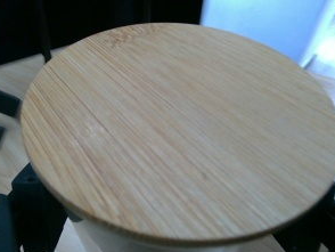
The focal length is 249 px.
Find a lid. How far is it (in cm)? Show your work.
Pixel: (181, 130)
Endpoints: (30, 87), (328, 189)
Size in the image = sqrt((328 - 30)**2 + (189 - 87)**2) = 315 px
Real size ~ 9.3 cm
Depth = focal length * real size / size in the image = 249 * 9.3 / 315 = 7.4 cm
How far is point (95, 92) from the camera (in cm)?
8.3
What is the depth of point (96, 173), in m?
0.062
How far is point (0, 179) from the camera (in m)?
0.238
